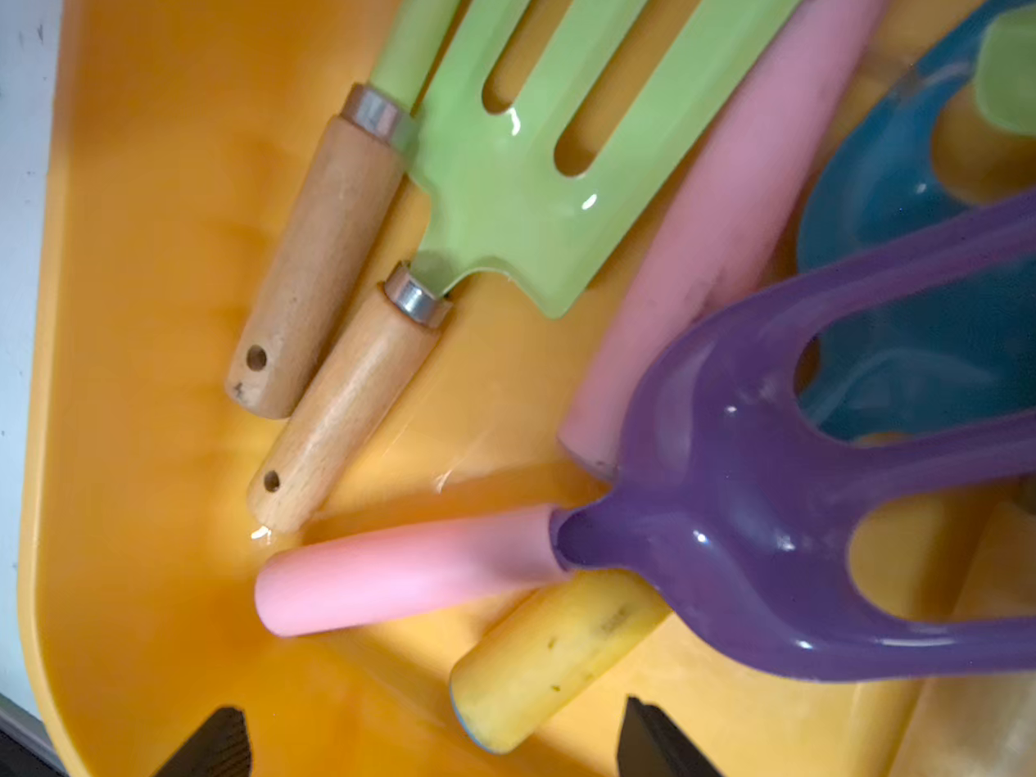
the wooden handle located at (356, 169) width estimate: 23 millimeters.
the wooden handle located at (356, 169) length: 80 millimeters.
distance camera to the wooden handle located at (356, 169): 144 millimeters.
